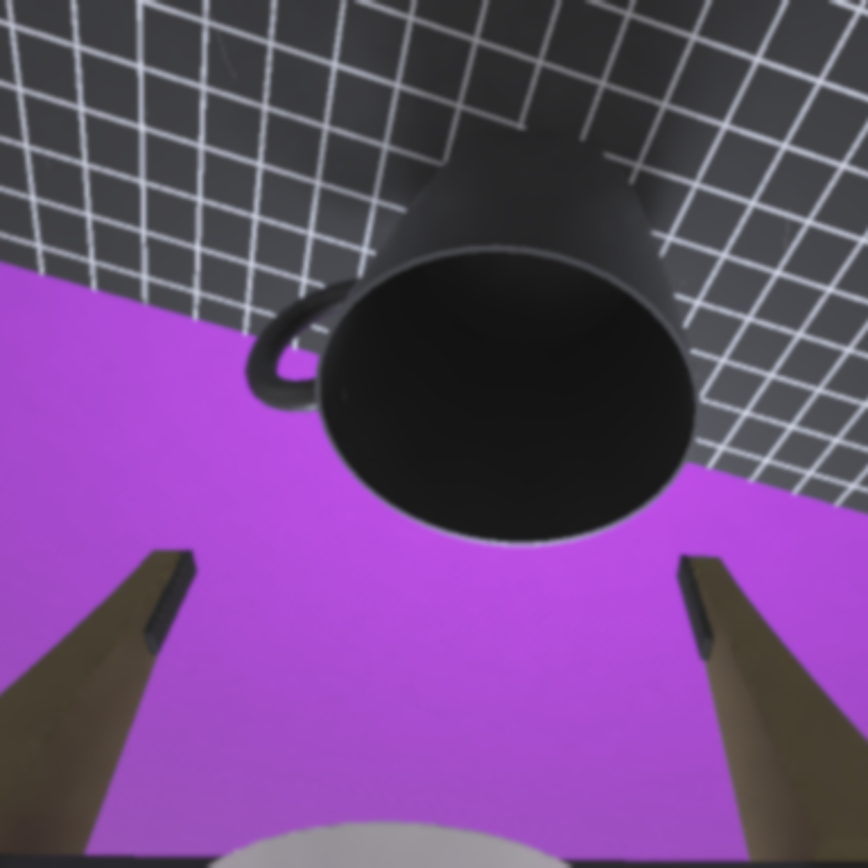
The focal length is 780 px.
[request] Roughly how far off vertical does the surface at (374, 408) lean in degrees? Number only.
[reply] 5
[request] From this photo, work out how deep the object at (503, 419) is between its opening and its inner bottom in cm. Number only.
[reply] 9
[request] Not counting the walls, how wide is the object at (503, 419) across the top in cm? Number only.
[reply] 10
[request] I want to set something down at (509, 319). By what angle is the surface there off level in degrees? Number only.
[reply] 0
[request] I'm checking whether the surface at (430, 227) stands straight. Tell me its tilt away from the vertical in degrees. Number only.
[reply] 4
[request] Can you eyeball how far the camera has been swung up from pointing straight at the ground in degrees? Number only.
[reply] 43
